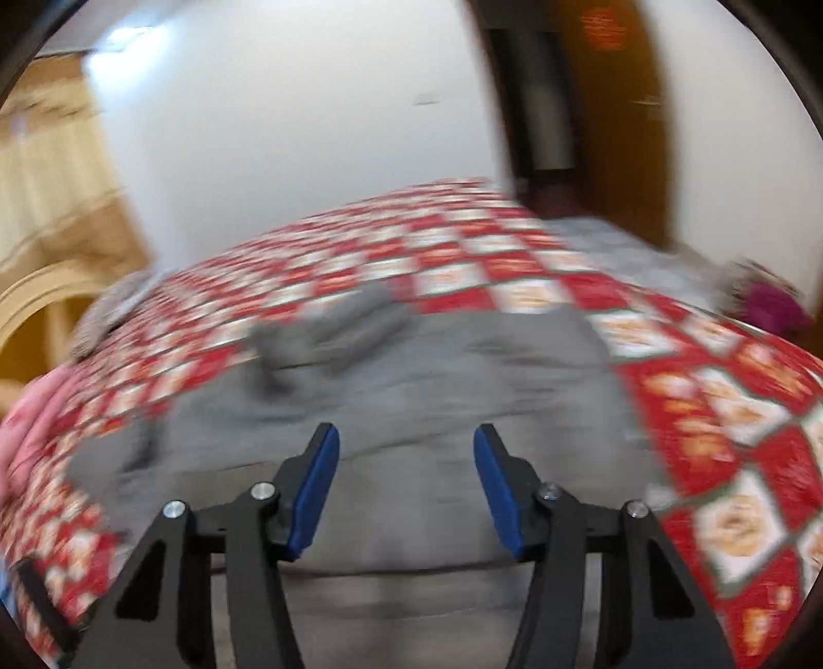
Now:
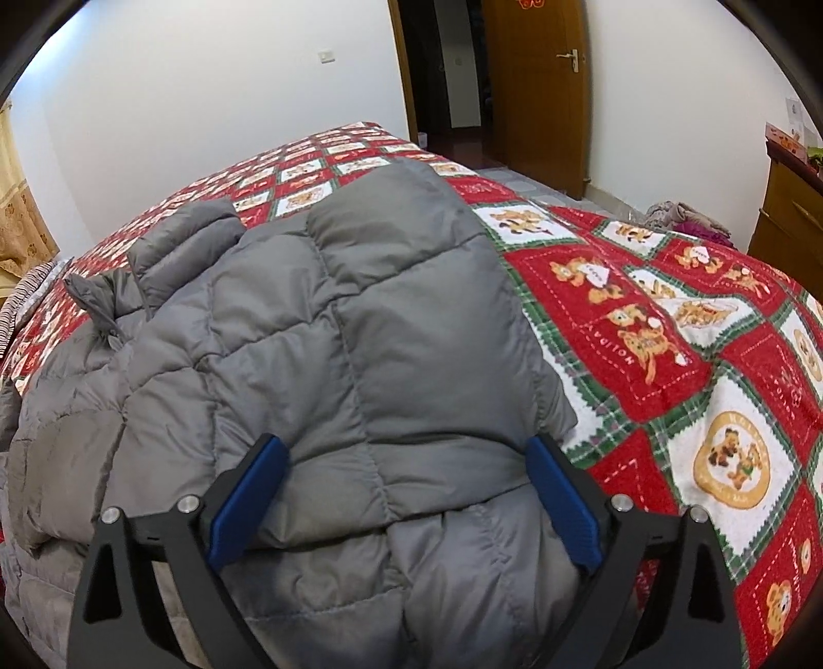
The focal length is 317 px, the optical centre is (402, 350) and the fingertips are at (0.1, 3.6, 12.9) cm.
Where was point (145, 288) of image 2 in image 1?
[326, 358]
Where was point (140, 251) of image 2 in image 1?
[320, 326]
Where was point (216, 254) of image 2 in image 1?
[386, 335]
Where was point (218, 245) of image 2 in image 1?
[391, 328]
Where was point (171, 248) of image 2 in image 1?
[348, 326]
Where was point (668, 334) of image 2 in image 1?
[717, 439]
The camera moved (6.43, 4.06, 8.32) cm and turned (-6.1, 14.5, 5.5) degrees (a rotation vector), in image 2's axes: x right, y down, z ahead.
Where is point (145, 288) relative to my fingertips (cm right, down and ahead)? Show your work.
Same point in image 1: (326, 358)
Lens distortion: too large to triangulate
Depth ≈ 20.2 cm
Right of the camera ≈ -22.1 cm
Down from the camera ≈ -5.3 cm
From the fingertips = (right, down, depth) - fingertips = (-22.1, -5.3, 20.2) - (0.1, 3.6, 12.9) = (-22.2, -8.9, 7.3) cm
Would closing now pinch that exact spot? no
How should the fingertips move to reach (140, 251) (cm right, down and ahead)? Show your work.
Same point in image 1: (320, 326)
Lens distortion: too large to triangulate
Depth ≈ 19.4 cm
Right of the camera ≈ -22.8 cm
Down from the camera ≈ -8.6 cm
From the fingertips = (right, down, depth) - fingertips = (-22.8, -8.6, 19.4) - (0.1, 3.6, 12.9) = (-22.9, -12.2, 6.5) cm
Would closing now pinch that exact spot? no
